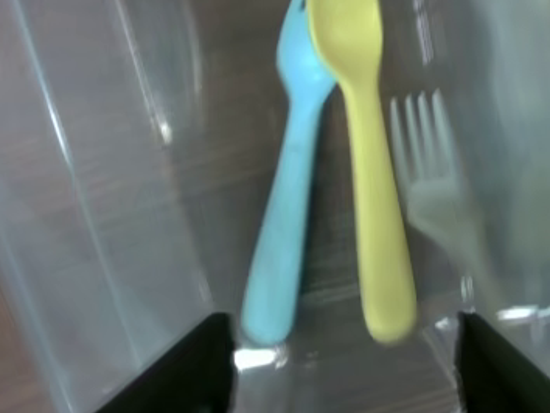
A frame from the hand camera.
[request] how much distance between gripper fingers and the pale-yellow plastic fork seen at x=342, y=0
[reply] Around 5.1 in.
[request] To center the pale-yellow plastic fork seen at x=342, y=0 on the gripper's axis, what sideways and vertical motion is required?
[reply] 0.1 in left, then 1.7 in up.
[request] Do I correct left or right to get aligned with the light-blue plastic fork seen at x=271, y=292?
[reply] Left.
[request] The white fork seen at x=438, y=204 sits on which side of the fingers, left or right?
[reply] Right.
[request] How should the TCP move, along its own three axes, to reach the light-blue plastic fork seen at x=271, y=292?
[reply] 1.3 in left, then 2.9 in down, then 3.8 in forward.
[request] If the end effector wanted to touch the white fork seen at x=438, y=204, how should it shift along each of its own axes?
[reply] 1.5 in right, then 1.5 in down, then 4.4 in forward.
